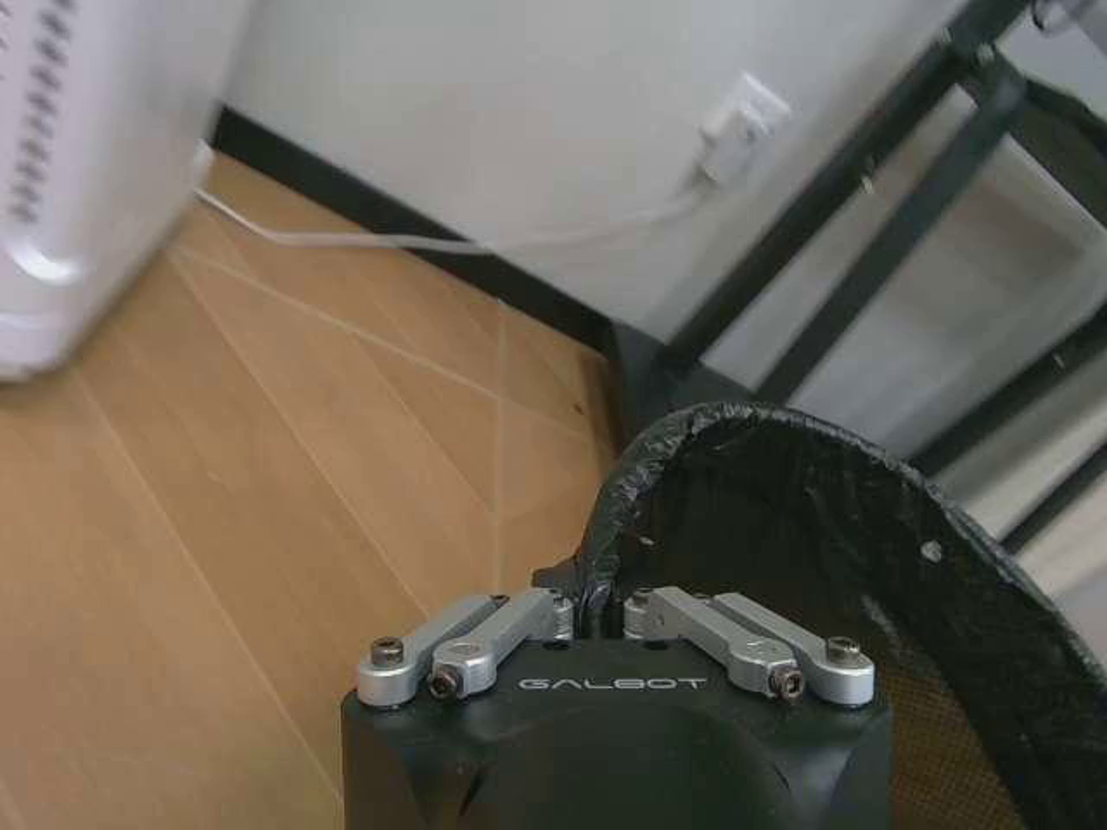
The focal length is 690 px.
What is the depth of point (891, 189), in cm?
94.9
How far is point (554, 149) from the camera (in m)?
0.89
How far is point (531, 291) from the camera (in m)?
1.02
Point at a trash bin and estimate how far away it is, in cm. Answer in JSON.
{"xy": [763, 502], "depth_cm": 28.6}
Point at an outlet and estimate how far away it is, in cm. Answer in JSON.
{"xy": [751, 113], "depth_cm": 86.2}
